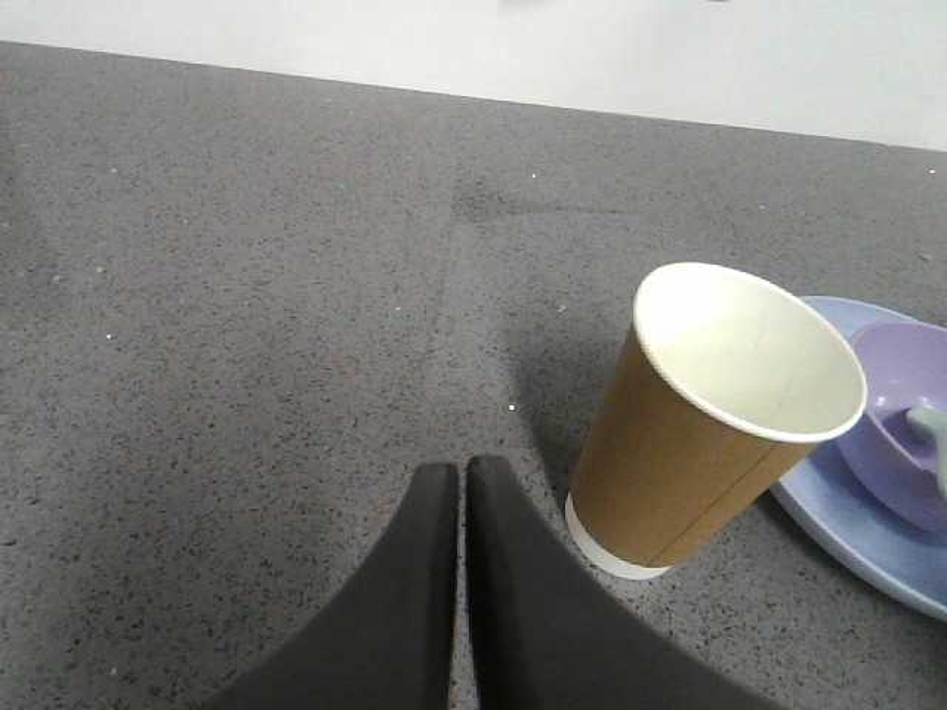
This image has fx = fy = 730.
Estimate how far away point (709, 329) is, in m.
0.320
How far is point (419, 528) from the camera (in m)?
0.092
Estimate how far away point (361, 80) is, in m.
0.625
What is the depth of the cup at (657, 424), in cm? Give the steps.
True size ≈ 13.3 cm
Edge pixels: (568, 495), (807, 305)
Size in the image = sqrt((807 - 568)^2 + (495 - 305)^2) = 305 px
Depth = focal length * true size / size in the image = 730 * 13.3 / 305 = 31.8 cm
